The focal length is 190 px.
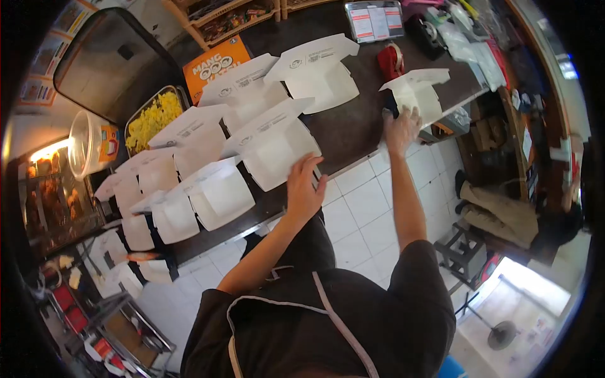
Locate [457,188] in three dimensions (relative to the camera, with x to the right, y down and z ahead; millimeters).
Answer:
(1510, 19, 1427)

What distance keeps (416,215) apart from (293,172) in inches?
11.42

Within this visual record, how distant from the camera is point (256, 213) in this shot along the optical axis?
1.795ft

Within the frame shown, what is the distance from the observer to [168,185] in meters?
0.613

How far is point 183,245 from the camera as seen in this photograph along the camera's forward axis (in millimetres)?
531

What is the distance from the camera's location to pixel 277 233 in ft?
1.275

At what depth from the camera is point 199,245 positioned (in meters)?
0.547

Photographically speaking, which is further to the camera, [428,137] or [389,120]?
[428,137]

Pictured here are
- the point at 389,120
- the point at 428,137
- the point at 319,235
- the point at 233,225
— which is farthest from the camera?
the point at 428,137

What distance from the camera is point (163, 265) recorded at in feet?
2.190

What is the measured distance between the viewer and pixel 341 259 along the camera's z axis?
1.501m

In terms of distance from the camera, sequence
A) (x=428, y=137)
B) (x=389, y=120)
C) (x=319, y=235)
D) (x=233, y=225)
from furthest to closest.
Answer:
(x=428, y=137), (x=319, y=235), (x=233, y=225), (x=389, y=120)

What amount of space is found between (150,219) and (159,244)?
0.094 m

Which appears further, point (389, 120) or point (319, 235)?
point (319, 235)

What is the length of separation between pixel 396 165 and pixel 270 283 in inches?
15.63

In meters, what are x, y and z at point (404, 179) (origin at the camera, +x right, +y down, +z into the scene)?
(0.238, -0.017, 0.403)

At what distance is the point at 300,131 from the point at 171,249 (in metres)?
0.579

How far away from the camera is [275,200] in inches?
21.97

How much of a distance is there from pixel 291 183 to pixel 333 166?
195 millimetres

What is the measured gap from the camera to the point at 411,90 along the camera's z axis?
1.802 feet

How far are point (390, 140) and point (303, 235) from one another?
0.418m

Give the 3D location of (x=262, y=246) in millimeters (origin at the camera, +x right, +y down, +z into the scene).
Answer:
(-80, 124, 378)
